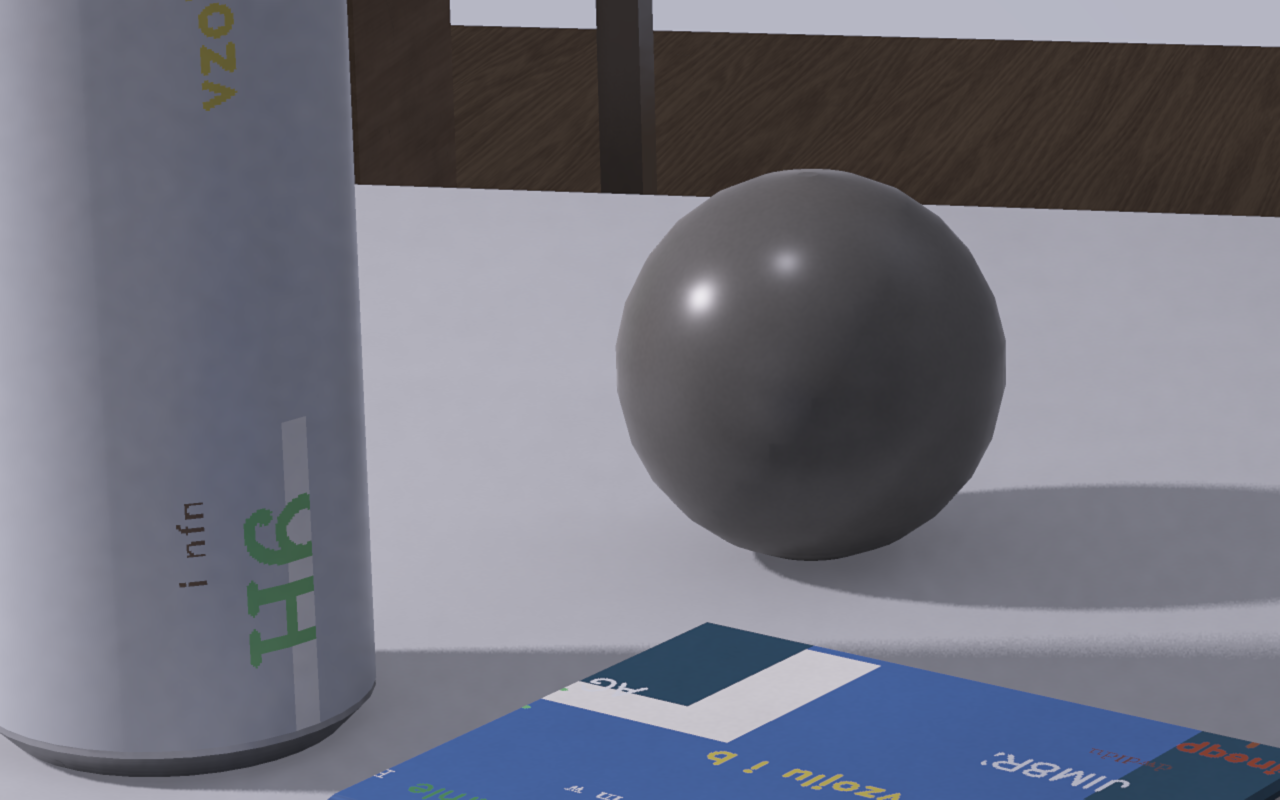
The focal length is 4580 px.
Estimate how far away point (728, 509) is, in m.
0.650
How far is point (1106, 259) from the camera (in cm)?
83.3
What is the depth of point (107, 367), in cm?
57.1
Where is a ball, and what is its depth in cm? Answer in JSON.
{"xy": [810, 364], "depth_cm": 63.7}
